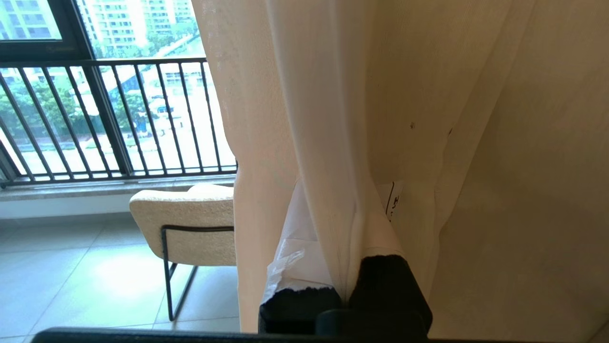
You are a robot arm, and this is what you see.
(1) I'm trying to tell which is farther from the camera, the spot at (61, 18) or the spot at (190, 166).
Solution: the spot at (190, 166)
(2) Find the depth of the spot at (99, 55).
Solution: 1.73 m
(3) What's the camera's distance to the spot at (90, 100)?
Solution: 1.85 m
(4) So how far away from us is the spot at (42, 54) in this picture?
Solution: 1.68 m
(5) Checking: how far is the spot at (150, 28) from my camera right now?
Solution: 1.69 m
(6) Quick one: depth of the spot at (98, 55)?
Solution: 1.73 m
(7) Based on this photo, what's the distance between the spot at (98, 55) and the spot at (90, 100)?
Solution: 0.29 m
